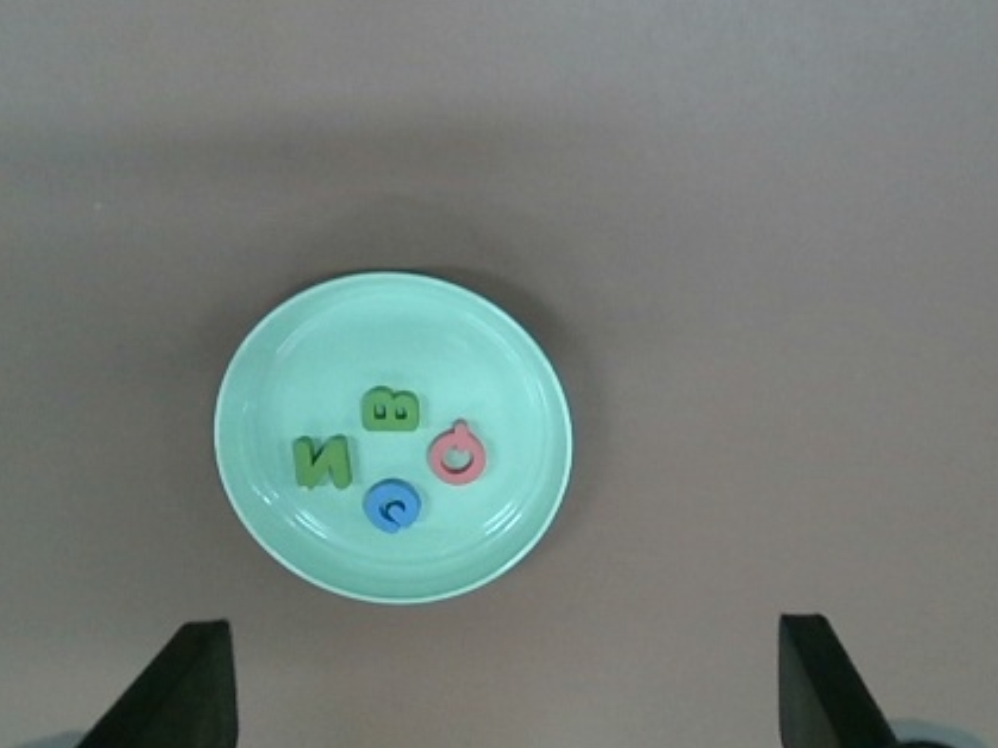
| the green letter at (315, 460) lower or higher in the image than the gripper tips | higher |
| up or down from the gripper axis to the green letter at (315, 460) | down |
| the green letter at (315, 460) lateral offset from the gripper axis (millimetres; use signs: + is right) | -131 |
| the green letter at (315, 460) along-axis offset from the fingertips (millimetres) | 364 |
